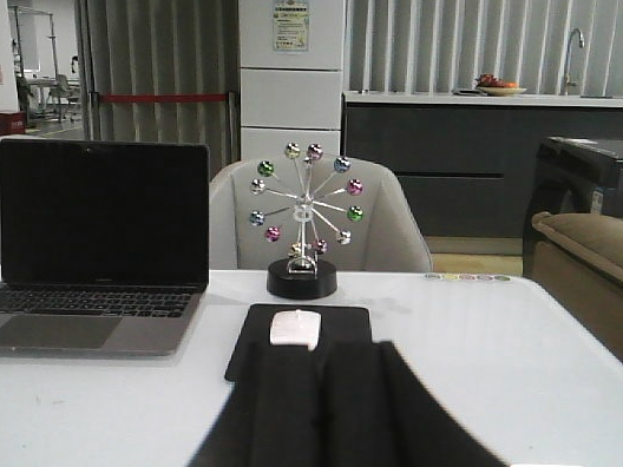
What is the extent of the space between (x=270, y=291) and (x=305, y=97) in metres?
2.52

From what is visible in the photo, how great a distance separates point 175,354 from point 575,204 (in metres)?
1.62

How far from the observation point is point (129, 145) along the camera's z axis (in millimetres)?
828

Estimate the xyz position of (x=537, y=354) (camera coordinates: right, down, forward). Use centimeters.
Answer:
(26.4, 14.1, 68.3)

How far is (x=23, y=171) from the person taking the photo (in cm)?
83.2

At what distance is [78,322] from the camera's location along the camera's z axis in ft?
2.37

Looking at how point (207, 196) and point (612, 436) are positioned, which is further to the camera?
point (207, 196)

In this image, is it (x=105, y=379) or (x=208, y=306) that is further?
(x=208, y=306)

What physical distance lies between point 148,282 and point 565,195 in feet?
5.22

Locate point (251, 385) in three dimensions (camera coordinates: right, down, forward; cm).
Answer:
(-1.0, 2.6, 10.2)

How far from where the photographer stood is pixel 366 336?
0.71 metres

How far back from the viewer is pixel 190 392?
59.0 centimetres

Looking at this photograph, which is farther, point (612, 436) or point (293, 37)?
point (293, 37)

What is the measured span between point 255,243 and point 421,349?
1.647 ft

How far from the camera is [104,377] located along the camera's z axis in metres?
0.61

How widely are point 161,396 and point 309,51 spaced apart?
283.0 centimetres

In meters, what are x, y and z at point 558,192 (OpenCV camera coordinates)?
(0.859, -0.142, 2.032)

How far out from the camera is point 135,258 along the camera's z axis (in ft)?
2.78

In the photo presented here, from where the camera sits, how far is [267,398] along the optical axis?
97 mm

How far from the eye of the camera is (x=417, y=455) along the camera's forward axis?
0.08 metres

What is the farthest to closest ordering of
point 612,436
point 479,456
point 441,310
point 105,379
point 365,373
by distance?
point 441,310, point 105,379, point 612,436, point 365,373, point 479,456

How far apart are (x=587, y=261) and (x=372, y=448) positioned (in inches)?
59.84

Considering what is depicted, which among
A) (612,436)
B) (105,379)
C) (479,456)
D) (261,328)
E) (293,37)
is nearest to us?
(479,456)
